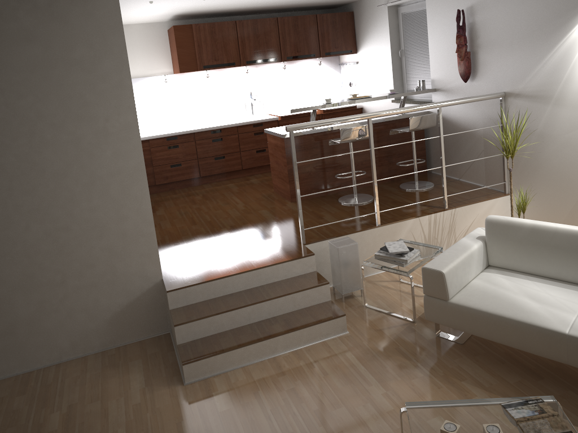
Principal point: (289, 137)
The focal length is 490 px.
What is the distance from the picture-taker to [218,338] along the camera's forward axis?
3506 millimetres

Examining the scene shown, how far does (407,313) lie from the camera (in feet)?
12.6

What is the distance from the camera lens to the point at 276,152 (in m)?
5.83

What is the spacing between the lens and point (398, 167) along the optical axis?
607 centimetres

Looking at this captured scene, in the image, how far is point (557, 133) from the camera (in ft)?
14.5

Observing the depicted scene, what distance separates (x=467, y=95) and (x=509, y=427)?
3746 millimetres

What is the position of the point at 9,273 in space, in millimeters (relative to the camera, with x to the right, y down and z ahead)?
(-1985, 970, 3515)

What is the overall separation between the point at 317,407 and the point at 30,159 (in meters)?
2.52

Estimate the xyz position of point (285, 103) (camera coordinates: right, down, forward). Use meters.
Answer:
(-0.06, -0.55, 7.93)

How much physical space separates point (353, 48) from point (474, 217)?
3.51 metres

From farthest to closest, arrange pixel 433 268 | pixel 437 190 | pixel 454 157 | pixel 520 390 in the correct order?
pixel 454 157
pixel 437 190
pixel 433 268
pixel 520 390

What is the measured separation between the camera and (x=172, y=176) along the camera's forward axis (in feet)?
22.3

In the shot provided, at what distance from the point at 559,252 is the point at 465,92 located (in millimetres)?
2509

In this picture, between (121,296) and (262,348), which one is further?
(121,296)

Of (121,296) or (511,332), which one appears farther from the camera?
(121,296)

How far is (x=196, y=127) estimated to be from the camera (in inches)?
279

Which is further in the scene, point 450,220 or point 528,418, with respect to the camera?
point 450,220

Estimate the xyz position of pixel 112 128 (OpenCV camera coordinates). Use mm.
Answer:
(-1308, -64, 3653)

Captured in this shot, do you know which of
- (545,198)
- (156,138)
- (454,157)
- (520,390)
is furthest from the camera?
(156,138)

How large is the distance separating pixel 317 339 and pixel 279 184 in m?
2.52

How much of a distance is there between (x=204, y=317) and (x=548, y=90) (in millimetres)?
3503

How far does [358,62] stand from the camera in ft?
24.9

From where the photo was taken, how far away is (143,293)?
152 inches
